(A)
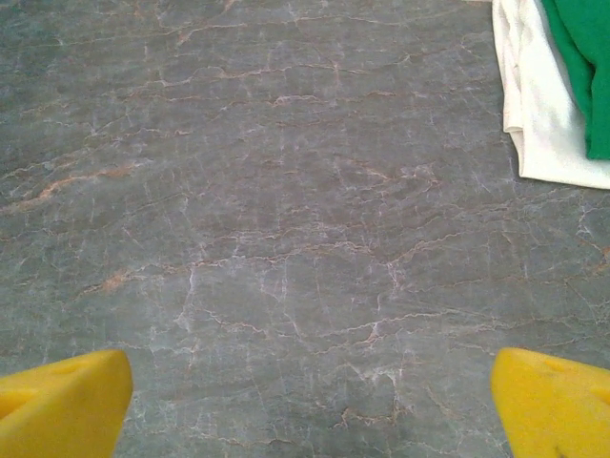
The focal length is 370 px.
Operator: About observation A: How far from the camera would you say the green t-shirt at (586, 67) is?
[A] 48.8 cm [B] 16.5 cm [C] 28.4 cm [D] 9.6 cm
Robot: C
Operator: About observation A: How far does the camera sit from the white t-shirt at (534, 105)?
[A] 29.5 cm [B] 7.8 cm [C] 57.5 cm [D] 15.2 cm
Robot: A
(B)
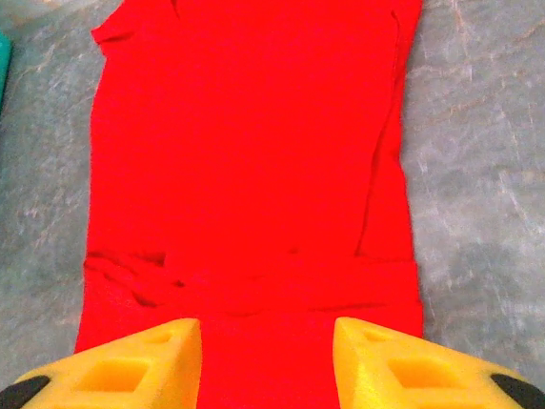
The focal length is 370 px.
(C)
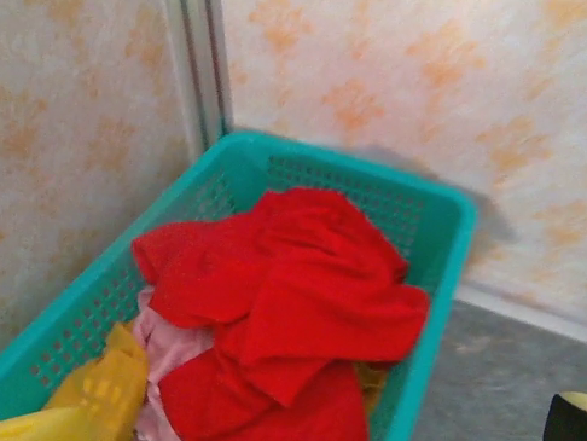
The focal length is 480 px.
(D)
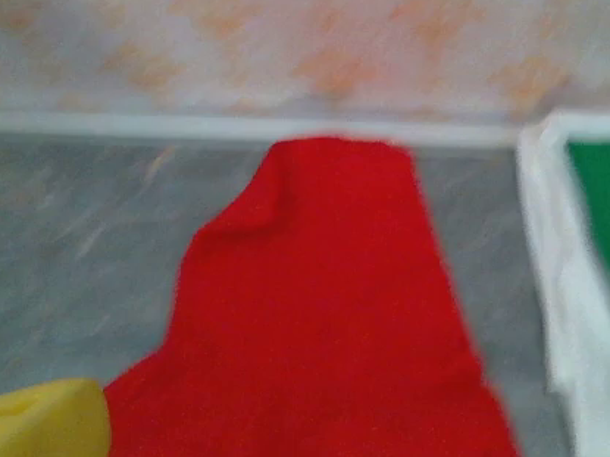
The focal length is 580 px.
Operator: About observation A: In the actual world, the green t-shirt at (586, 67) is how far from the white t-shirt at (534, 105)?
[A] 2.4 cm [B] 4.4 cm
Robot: B
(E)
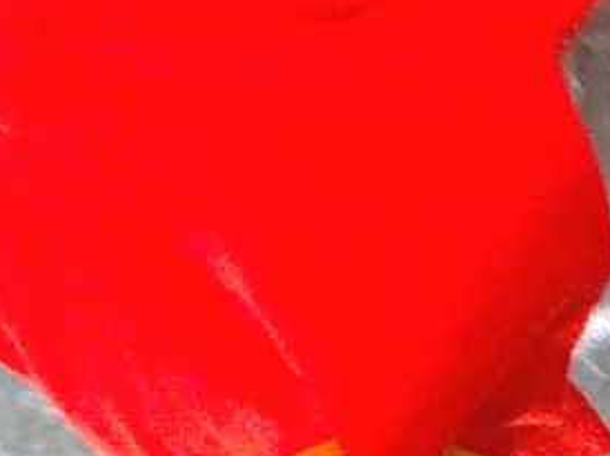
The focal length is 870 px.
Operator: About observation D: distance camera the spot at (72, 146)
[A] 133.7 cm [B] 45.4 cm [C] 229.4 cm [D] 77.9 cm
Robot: B
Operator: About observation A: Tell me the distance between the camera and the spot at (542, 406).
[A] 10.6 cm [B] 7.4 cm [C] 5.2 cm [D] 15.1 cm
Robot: B
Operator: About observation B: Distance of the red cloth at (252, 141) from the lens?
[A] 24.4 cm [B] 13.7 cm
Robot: A
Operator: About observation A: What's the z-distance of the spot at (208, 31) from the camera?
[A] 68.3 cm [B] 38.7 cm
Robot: B
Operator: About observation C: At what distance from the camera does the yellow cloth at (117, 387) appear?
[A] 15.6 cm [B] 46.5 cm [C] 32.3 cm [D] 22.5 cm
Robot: C
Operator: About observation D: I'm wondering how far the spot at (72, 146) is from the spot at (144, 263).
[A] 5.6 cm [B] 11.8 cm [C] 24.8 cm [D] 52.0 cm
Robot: B
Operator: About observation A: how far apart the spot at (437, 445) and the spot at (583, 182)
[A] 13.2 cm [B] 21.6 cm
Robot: B
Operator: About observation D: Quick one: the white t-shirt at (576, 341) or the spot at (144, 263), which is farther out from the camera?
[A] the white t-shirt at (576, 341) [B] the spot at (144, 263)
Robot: B
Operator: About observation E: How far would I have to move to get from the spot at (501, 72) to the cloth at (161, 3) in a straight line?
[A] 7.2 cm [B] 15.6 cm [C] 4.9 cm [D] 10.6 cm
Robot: A
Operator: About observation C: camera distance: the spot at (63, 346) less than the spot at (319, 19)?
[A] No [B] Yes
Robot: B
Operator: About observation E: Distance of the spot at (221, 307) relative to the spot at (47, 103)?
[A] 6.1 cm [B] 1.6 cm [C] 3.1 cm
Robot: A
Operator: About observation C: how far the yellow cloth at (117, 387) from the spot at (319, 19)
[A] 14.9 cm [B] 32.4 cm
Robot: B
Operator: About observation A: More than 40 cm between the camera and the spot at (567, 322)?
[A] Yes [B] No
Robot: B
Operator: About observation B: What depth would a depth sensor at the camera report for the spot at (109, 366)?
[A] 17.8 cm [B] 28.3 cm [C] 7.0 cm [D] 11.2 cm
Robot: C
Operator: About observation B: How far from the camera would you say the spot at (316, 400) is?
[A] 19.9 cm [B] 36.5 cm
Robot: A
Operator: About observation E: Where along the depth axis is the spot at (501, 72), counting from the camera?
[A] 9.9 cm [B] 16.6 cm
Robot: B
